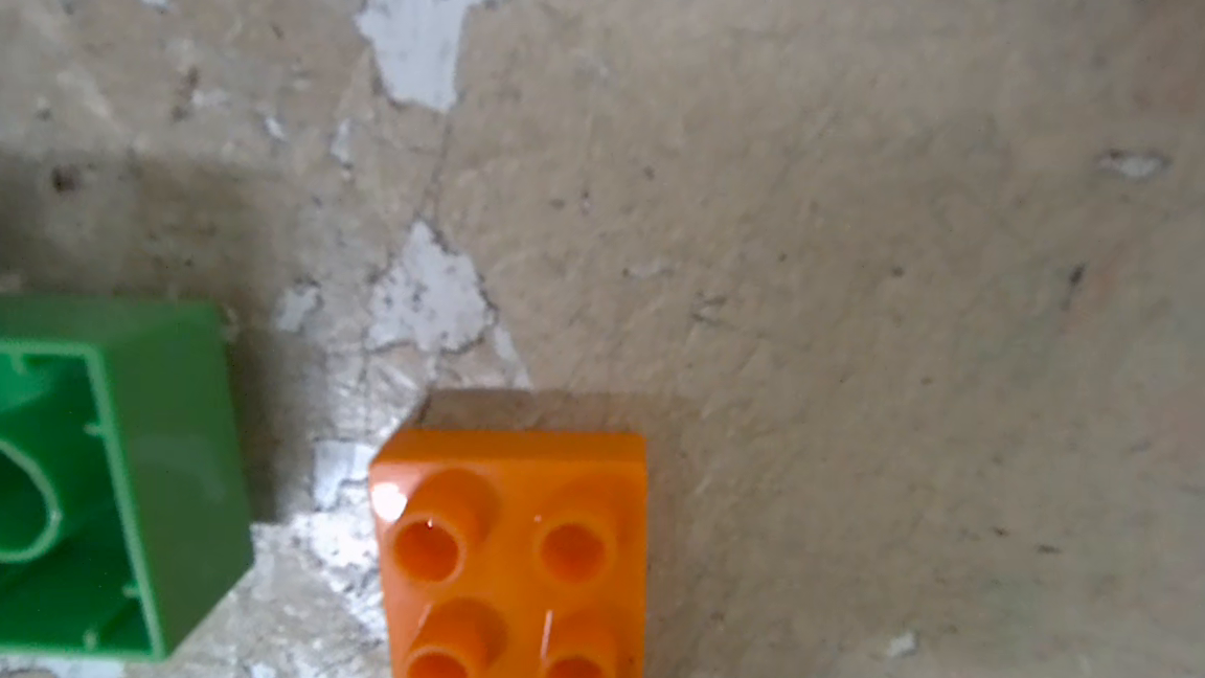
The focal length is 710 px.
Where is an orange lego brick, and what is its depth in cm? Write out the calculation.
Position in the image: (507, 514)
Opposite edges: (392, 671), (640, 675)
Apparent size = √((640 - 392)² + (675 - 671)²) = 248 px
Real size ≈ 3.0 cm
Depth = focal length · real size / apparent size = 710 · 3.0 / 248 = 8.6 cm
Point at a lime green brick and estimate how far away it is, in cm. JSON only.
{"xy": [19, 439], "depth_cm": 6.9}
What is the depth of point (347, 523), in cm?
9.3
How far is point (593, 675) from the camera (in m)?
0.09
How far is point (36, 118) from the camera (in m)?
0.08
